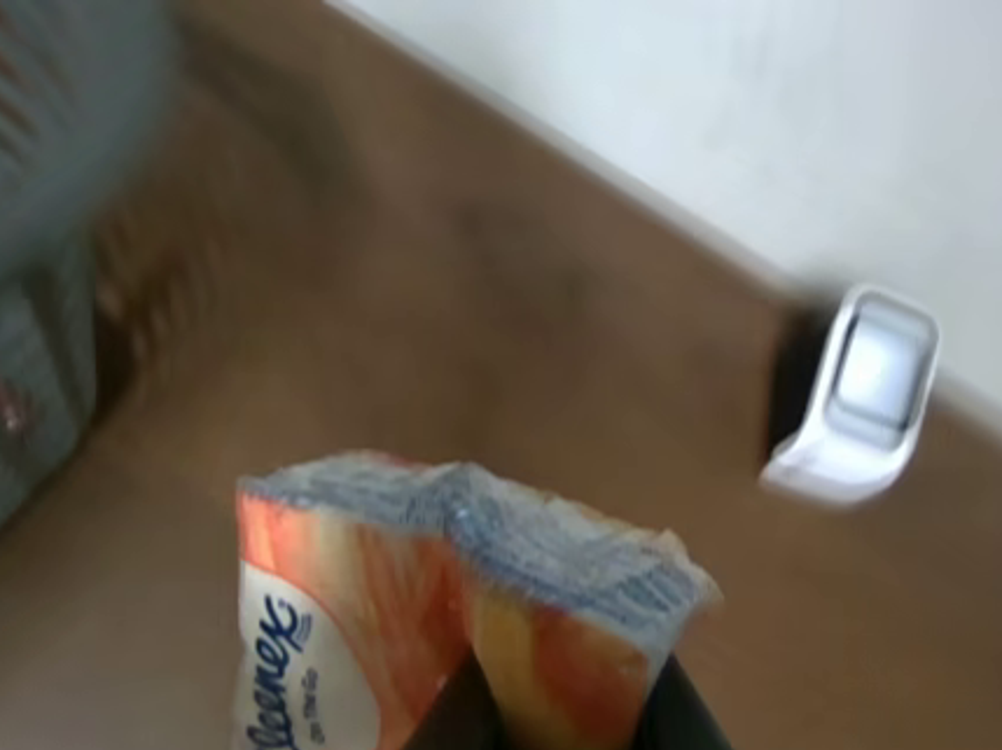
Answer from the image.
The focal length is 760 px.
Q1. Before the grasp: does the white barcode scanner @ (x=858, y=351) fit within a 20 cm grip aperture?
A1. yes

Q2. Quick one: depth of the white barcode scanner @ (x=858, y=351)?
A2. approximately 51 cm

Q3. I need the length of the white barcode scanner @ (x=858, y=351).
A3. approximately 16 cm

